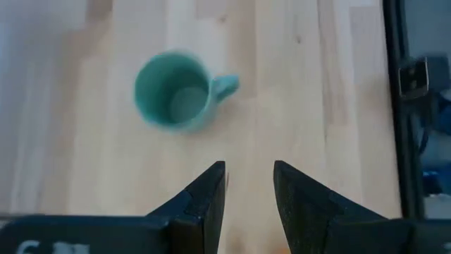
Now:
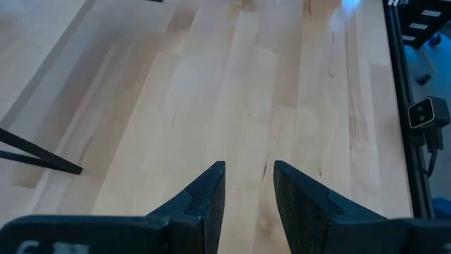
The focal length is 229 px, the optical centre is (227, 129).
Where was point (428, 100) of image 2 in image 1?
[423, 60]
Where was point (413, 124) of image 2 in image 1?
[403, 91]
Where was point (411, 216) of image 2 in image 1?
[397, 204]
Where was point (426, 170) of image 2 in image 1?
[418, 146]
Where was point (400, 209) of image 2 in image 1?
[385, 198]
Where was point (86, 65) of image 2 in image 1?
[8, 98]
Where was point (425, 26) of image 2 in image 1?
out of view
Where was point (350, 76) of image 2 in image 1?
[323, 34]
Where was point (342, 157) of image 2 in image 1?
[315, 150]
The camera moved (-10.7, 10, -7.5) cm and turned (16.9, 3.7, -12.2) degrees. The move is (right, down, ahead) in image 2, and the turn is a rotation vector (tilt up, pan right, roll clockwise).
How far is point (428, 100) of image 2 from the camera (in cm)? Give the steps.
Match in image 1: (423, 60)
Lens distortion: small
Without the rotation = (423, 60) rotated by (-16.9, -3.7, 12.2) degrees = (398, 169)
Disparity in y = 169 - 100 = 69 px
Pixels from centre = 169 - 129 = 40 px
Depth = (focal length * move down - pixels from centre * move ahead) / disparity = (229 * 10 - 40 * (-7.5)) / 69 = (2290 - (-300)) / 69 = 2590 / 69 = 37.5 cm
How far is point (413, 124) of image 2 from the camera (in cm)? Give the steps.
Match in image 1: (403, 91)
Lens distortion: small
Without the rotation = (403, 91) rotated by (-16.9, -3.7, 12.2) degrees = (380, 194)
Disparity in y = 194 - 124 = 70 px
Pixels from centre = 194 - 129 = 65 px
Depth = (focal length * move down - pixels from centre * move ahead) / disparity = (229 * 10 - 65 * (-7.5)) / 70 = (2290 - (-487.5)) / 70 = 2777.5 / 70 = 39.7 cm
